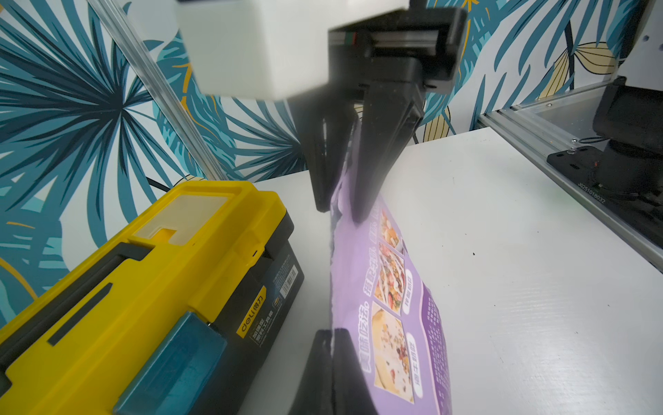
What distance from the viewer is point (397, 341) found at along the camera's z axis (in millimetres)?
132

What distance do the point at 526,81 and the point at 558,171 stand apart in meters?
0.278

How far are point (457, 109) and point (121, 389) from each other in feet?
2.372

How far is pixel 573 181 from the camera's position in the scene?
369mm

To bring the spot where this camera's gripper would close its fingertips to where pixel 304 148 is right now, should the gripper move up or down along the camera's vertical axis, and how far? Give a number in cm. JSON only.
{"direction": "up", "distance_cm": 8.5}

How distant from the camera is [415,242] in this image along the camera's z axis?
37.4cm

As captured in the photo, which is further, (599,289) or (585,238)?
(585,238)

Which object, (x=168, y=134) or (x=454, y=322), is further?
(x=168, y=134)

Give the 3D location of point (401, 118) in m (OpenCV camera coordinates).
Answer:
(0.035, -0.041, 0.115)

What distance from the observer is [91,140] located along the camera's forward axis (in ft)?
1.332

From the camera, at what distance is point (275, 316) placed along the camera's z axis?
30.7 cm

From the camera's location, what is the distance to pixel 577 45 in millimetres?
506

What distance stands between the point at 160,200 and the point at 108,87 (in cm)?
33.7

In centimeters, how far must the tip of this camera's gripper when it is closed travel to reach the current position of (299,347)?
24.4

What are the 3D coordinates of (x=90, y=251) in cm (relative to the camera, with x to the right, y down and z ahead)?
(-38.6, 6.8, 37.1)

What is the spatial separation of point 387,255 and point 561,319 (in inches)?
9.48

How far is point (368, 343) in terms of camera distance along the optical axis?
111mm

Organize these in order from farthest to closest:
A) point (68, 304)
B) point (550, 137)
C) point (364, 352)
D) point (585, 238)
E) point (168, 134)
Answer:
point (168, 134) > point (550, 137) > point (585, 238) > point (68, 304) > point (364, 352)

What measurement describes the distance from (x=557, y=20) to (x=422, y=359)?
2.284 feet

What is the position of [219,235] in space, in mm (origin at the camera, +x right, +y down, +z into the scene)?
(-108, 26, 224)

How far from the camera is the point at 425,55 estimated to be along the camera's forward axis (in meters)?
0.113

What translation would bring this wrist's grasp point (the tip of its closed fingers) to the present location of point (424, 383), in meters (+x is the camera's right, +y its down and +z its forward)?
(0.053, 0.044, 0.037)

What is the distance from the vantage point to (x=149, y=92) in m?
0.535

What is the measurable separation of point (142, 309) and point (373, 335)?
0.563 feet

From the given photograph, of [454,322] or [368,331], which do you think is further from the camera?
[454,322]

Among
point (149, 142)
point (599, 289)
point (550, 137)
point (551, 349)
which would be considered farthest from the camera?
point (149, 142)

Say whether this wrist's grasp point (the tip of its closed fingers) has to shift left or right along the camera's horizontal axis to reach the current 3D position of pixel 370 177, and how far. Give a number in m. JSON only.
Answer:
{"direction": "right", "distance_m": 0.022}
